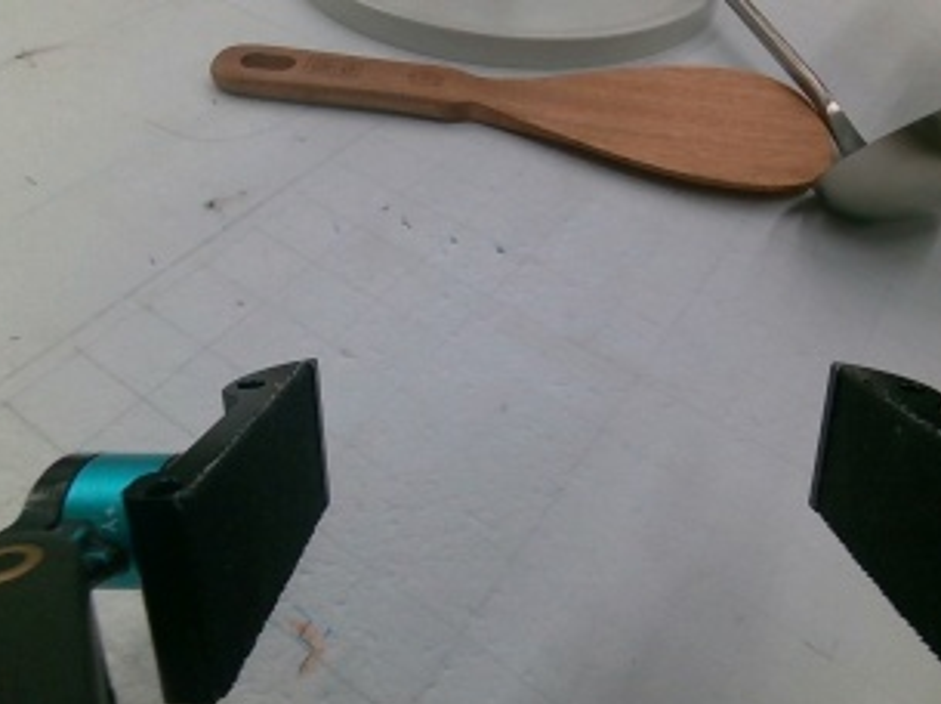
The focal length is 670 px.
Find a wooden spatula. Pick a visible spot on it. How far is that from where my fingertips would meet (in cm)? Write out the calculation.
Where the fingertips would meet: at (563, 414), depth ≈ 11.4 cm
Wooden spatula: at (711, 128), depth ≈ 23.9 cm
Forward = object depth - fingertip depth = 23.9 - 11.4 = 12.5 cm
Right of the fingertips ≈ 6.4 cm
Down from the fingertips ≈ -9.4 cm
Distance = sqrt(forward^2 + right^2 + down^2) = sqrt(12.5^2 + 6.4^2 + (-9.4)^2) = 16.9 cm
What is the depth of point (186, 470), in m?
0.07
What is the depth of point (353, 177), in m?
0.22
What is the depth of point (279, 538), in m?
0.09
